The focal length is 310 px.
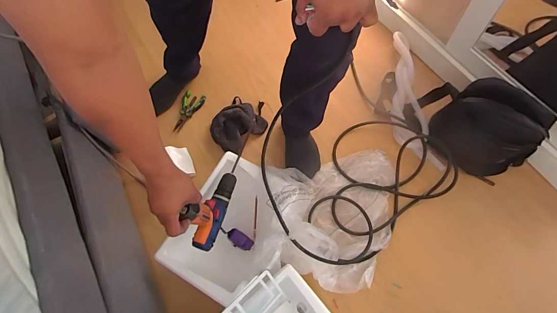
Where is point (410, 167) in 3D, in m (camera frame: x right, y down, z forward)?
(0.386, 0.034, 0.906)

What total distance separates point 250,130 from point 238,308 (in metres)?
0.501

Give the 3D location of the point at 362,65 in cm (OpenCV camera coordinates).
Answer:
(28.7, -31.2, 105.8)

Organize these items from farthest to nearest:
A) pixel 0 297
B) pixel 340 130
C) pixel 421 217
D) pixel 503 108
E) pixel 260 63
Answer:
pixel 260 63
pixel 340 130
pixel 421 217
pixel 503 108
pixel 0 297

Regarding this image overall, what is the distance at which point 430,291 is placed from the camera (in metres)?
0.787

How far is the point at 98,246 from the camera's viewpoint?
664mm

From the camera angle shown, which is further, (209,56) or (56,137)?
(209,56)

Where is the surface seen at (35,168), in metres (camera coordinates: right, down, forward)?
(-0.494, 0.025, 0.629)

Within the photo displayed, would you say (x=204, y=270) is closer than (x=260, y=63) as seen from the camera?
Yes

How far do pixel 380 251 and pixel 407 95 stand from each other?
1.627 feet

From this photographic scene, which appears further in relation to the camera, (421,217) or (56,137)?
(421,217)

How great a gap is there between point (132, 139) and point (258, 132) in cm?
57.1

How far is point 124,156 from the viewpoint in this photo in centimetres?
95.9

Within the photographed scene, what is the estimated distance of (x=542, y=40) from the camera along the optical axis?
0.895 m

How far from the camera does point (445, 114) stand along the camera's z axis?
87.9 centimetres

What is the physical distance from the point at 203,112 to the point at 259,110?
7.31 inches

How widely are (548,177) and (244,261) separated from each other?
2.933ft

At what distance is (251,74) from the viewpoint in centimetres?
109.2

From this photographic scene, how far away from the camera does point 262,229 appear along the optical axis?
79.3cm

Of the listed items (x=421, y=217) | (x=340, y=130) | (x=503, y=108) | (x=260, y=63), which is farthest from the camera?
(x=260, y=63)

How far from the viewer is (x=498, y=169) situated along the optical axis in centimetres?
85.3

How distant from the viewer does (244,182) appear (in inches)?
37.79

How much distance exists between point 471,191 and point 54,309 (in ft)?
3.276
